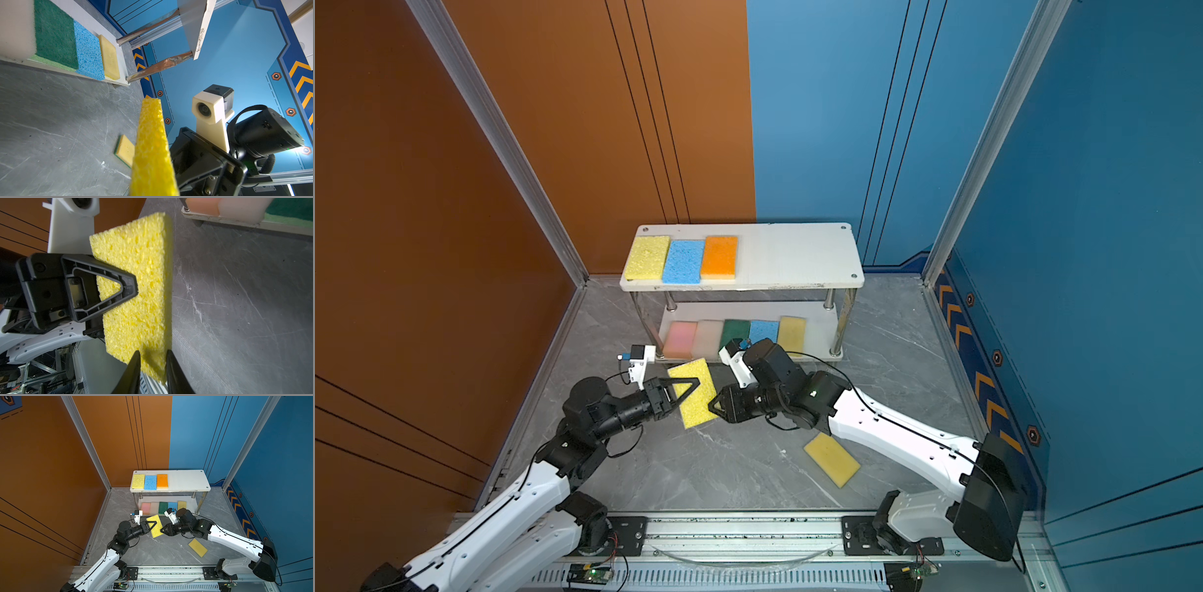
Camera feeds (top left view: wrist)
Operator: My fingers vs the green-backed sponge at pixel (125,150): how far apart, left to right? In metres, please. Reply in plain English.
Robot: The lateral move that lines the hand up with the green-backed sponge at pixel (125,150) is 0.094 metres to the left.
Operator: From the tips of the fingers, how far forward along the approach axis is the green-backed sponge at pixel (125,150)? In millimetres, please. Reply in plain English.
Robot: To be level with the green-backed sponge at pixel (125,150), the gripper must still advance 208 millimetres.
